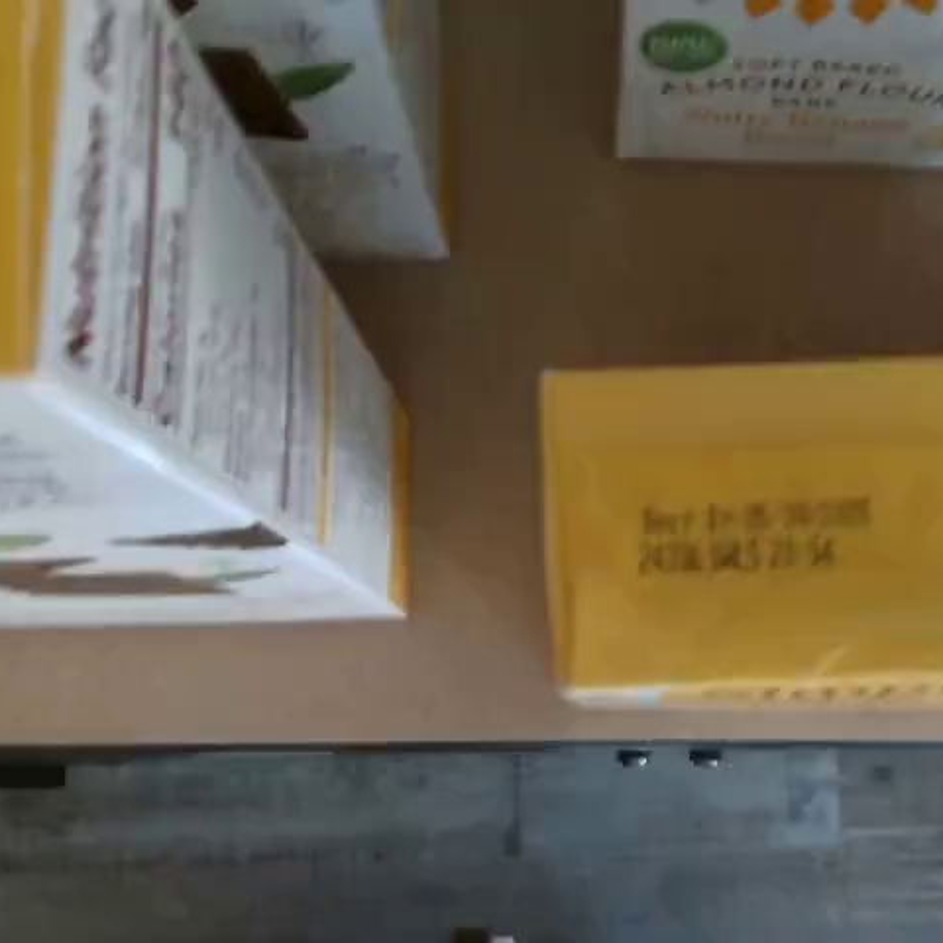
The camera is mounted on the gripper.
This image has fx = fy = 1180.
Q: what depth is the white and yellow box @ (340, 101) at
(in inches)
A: The distance between the camera and the white and yellow box @ (340, 101) comes out to 9.1 inches.
